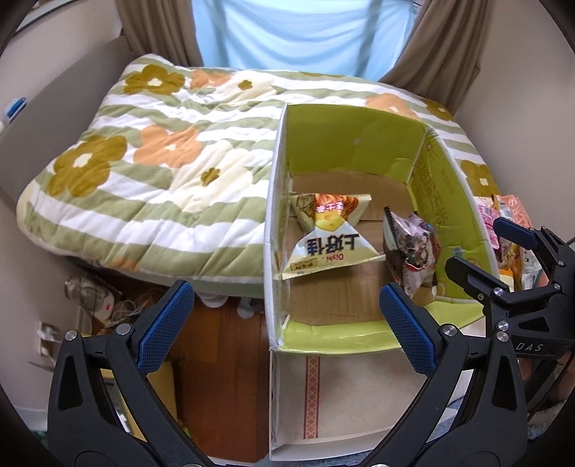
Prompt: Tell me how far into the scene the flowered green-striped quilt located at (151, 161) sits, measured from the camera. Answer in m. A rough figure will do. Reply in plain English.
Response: The flowered green-striped quilt located at (151, 161) is at a depth of 0.62 m.

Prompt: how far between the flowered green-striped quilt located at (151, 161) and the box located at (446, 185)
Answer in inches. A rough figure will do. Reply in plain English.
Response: The straight-line distance between the flowered green-striped quilt located at (151, 161) and the box located at (446, 185) is 31 in.

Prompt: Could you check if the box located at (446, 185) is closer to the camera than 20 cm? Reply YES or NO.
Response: NO

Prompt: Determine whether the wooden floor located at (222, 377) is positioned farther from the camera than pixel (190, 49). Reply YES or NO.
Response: NO

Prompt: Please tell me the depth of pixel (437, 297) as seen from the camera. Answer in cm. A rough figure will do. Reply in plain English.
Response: The z-distance from the camera to pixel (437, 297) is 27 cm.

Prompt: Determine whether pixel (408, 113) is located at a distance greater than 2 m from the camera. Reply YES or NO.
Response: NO

